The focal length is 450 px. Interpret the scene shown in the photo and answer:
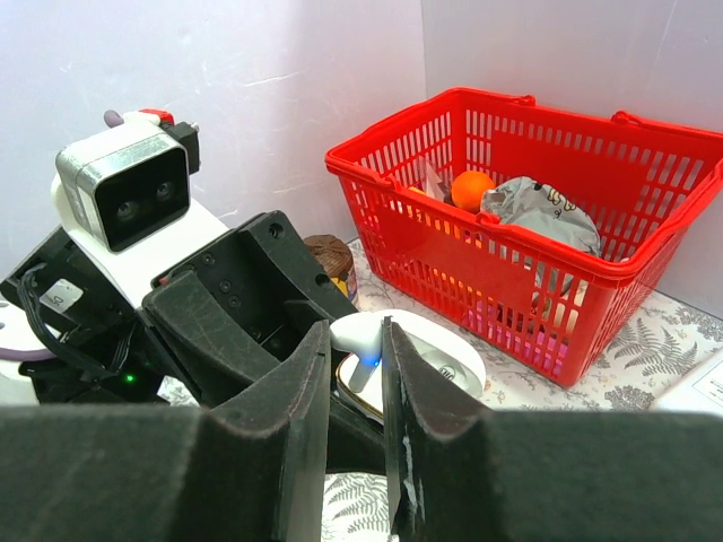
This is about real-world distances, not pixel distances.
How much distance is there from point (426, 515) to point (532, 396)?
0.573 m

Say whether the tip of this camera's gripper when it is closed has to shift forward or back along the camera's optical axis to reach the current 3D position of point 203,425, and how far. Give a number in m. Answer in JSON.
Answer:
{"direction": "back", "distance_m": 0.115}

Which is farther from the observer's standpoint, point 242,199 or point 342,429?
point 242,199

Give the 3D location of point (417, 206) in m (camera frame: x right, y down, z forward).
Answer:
(0.069, -0.086, 0.550)

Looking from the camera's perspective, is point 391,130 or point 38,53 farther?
point 391,130

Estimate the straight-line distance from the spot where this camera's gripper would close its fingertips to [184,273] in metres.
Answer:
0.078

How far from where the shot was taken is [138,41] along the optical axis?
0.577 m

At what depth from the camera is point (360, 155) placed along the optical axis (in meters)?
0.691

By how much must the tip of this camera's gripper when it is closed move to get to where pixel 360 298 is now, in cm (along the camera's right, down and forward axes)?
(0.0, 2.0, 61.4)

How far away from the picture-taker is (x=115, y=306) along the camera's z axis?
0.792 ft

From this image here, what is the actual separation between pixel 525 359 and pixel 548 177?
31.6 cm

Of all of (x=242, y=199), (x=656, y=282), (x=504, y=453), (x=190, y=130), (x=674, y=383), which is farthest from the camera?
(x=242, y=199)

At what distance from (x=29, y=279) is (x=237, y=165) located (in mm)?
552

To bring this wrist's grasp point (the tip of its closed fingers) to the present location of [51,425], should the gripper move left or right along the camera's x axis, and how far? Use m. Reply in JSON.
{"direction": "left", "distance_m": 0.023}

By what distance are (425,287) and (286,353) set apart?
488 mm

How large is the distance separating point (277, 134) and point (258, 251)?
23.72 inches

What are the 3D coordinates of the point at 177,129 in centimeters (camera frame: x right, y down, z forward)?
(-8.1, -6.4, 19.4)

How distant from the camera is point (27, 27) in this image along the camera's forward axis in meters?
0.509

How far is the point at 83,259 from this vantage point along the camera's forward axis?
8.83 inches

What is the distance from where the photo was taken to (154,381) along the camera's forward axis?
298mm

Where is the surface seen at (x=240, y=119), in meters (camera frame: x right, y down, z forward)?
(-0.194, -0.250, 0.704)

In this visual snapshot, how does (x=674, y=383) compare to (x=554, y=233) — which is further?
(x=554, y=233)

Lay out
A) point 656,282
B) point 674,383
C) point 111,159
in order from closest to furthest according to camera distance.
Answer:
point 111,159 → point 674,383 → point 656,282

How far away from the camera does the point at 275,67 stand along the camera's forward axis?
27.52 inches

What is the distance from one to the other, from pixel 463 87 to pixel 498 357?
50.3 centimetres

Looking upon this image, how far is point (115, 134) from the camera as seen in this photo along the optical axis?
0.170m

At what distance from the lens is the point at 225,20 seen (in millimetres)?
627
